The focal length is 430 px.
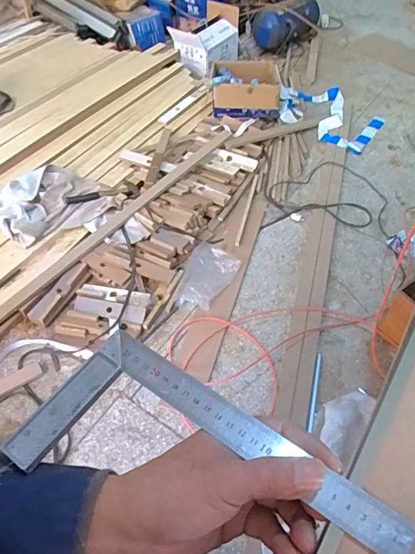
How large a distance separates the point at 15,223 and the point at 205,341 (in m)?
1.002

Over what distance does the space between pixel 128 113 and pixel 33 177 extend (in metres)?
0.700

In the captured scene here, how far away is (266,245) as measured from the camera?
1936mm

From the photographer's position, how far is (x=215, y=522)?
262 millimetres

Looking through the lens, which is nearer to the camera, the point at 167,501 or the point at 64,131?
the point at 167,501

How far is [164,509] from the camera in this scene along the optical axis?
0.844 feet

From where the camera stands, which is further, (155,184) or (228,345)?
(155,184)

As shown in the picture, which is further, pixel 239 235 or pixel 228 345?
pixel 239 235

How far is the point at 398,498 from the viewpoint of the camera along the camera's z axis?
0.279 metres

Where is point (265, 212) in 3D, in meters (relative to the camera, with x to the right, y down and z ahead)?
(0.275, -0.306, 2.052)

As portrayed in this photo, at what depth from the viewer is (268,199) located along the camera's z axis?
2115 mm

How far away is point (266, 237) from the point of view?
196.6 cm

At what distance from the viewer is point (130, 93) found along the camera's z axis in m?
2.566

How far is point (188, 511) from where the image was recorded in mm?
256

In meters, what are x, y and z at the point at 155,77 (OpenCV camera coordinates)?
(-0.324, -1.237, 2.693)

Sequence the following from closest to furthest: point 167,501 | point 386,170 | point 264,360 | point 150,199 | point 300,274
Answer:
point 167,501
point 264,360
point 300,274
point 150,199
point 386,170

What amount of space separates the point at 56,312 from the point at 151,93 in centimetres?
152.9

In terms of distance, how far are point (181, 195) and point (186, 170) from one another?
15.0cm

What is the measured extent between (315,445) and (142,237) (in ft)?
5.486

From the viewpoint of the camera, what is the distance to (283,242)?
194.4 centimetres

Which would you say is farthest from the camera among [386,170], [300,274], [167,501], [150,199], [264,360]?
[386,170]

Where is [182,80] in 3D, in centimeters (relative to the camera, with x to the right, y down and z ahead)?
(-15.4, -122.4, 270.8)

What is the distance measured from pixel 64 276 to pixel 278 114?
1.504 metres
